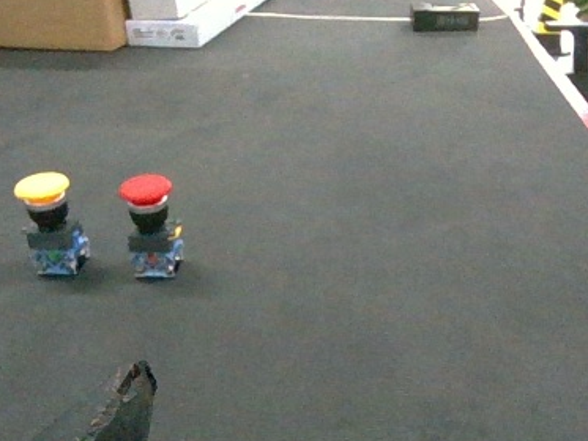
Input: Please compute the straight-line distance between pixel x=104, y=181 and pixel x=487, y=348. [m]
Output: About 0.447 meters, straight-line.
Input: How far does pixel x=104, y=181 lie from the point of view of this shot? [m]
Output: It's about 0.696 meters away.
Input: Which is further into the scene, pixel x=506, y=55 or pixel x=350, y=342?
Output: Pixel x=506, y=55 is farther.
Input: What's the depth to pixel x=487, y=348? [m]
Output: It's 0.430 meters away.
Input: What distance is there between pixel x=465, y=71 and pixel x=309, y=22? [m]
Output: It comes to 0.443 meters.
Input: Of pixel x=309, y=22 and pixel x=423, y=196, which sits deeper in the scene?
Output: It's pixel x=309, y=22.
